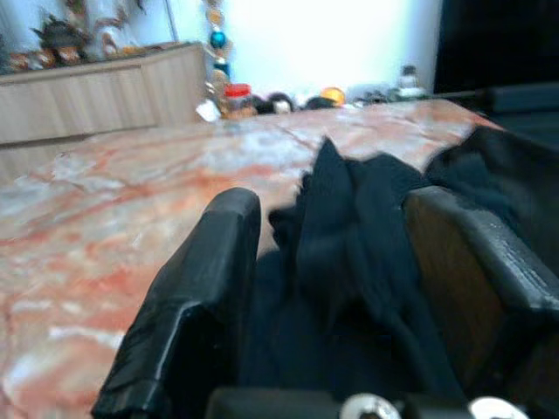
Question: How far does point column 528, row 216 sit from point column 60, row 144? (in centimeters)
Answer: 115.8 centimeters

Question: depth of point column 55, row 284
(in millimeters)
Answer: 312 millimeters

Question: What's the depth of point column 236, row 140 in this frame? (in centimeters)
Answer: 64.0 centimeters

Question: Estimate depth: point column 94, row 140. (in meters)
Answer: 0.771 meters

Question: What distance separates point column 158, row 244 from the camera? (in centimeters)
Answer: 34.8 centimeters

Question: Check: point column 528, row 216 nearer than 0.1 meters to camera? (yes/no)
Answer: no

